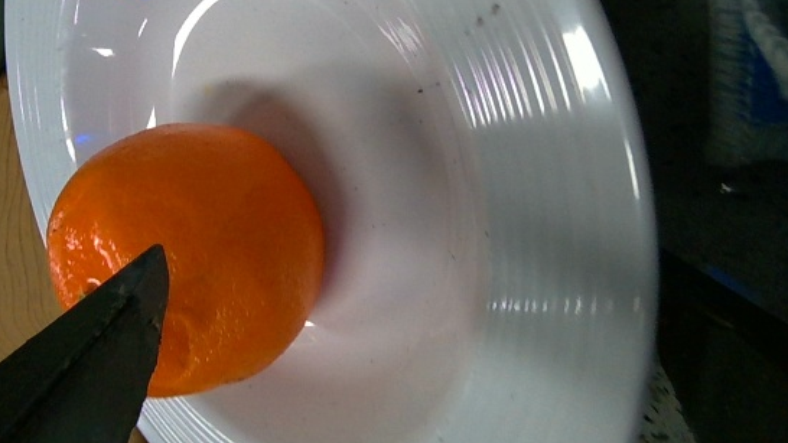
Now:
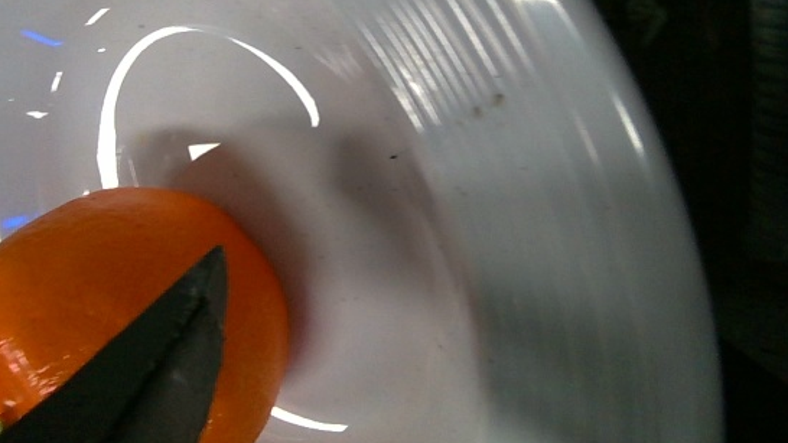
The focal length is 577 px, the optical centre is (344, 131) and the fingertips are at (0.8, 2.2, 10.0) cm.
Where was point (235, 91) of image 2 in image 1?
[291, 41]
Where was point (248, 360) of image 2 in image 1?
[290, 262]
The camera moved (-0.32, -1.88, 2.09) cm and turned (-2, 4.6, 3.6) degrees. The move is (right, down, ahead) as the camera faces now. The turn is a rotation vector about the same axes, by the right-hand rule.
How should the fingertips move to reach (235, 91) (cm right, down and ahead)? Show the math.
Match in image 1: (291, 41)
Lens distortion: small
Without the rotation = (291, 41) rotated by (2, -4.6, -3.6) degrees = (237, 24)
Disparity in y = 24 - 91 = -67 px
Pixels from centre = 24 - 131 = -107 px
Depth = (focal length * move down - pixels from centre * move ahead) / disparity = (577 * (-1.88) - (-107) * 2.09) / (-67) = (-1084.76 - (-223.63)) / (-67) = -861.13 / (-67) = 12.9 cm
Right of the camera = (x - centre x) * depth / focal length = (235 - 344) * 12.9 / 577 = -2.4 cm
Down from the camera = (y - centre y) * depth / focal length = (91 - 131) * 12.9 / 577 = -0.9 cm
From the fingertips = (right, down, depth) - fingertips = (-2.4, -0.9, 12.9) - (0.8, 2.2, 10.0) = (-3.2, -3.1, 2.9) cm
Would closing now pinch that exact spot? no
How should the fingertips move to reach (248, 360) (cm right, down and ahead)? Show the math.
Match in image 1: (290, 262)
Lens distortion: small
Without the rotation = (290, 262) rotated by (2, -4.6, -3.6) degrees = (251, 247)
Disparity in y = 247 - 360 = -113 px
Pixels from centre = 247 - 131 = 116 px
Depth = (focal length * move down - pixels from centre * move ahead) / disparity = (577 * (-1.88) - 116 * 2.09) / (-113) = (-1084.76 - 242.44) / (-113) = -1327.2 / (-113) = 11.7 cm
Right of the camera = (x - centre x) * depth / focal length = (248 - 344) * 11.7 / 577 = -1.9 cm
Down from the camera = (y - centre y) * depth / focal length = (360 - 131) * 11.7 / 577 = 4.6 cm
From the fingertips = (right, down, depth) - fingertips = (-1.9, 4.6, 11.7) - (0.8, 2.2, 10.0) = (-2.7, 2.4, 1.7) cm
Would closing now pinch that exact spot? no
